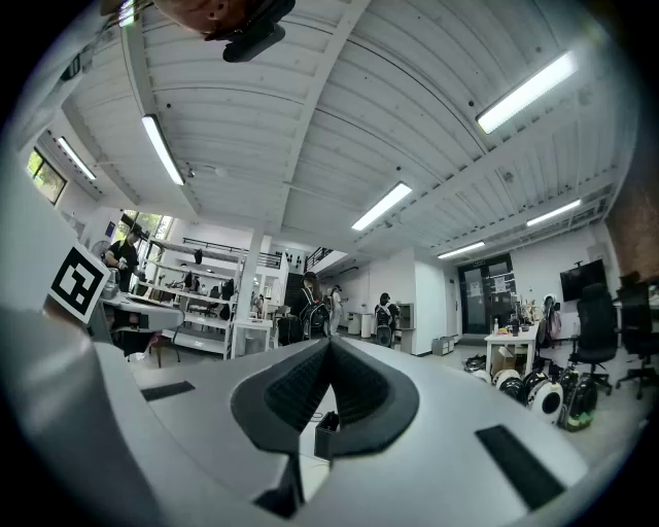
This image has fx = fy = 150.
(1) Is the spot at pixel (280,337) more in the foreground than the spot at pixel (344,239)? Answer yes or no.
Solution: yes
(2) The spot at pixel (443,261) closer than the spot at pixel (271,209)? Answer yes or no.
Solution: no
(3) I'm trying to tell which is farther from the camera, the spot at pixel (407,278) or the spot at pixel (348,187). Tell me briefly.
Solution: Probably the spot at pixel (407,278).
(4) depth of the spot at pixel (346,127)
Tell me briefly.
Solution: About 4 feet.
(5) Give me the direct distance from the spot at pixel (443,261) to the spot at pixel (346,127). Answer in a sentence.
Solution: My estimate is 16 feet.
